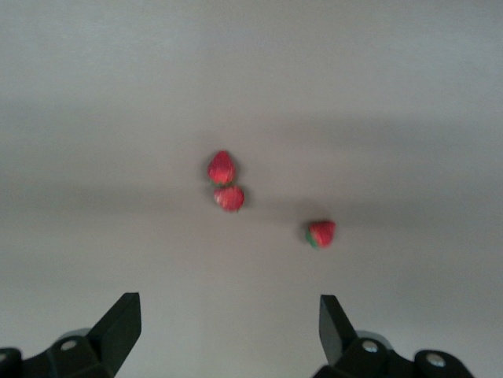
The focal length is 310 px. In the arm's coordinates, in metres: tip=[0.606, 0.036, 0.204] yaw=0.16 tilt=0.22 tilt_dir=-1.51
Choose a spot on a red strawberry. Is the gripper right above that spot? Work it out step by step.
Red strawberry: pixel (229, 197)
Going straight down, the gripper lands at: (246, 181)
Error right in the image ≈ -0.018 m
Error up in the image ≈ -0.010 m
Image right, in the arm's axes = (cos(yaw), sin(yaw)) = (cos(0.16), sin(0.16)) = (0.987, 0.159)
Image up, in the arm's axes = (-sin(yaw), cos(yaw)) = (-0.159, 0.987)
Move = error right * image right + error up * image up = -0.018 * (0.987, 0.159) + (-0.010) * (-0.159, 0.987) = (-0.016, -0.013) m
Target = tip + move = (0.606, 0.036) + (-0.016, -0.013) = (0.590, 0.023) m
Distance to move = sqrt((-0.016)^2 + (-0.013)^2) = 0.021 m
Lined up (within 0.02 m)? 0.021 >= 0.02, so no
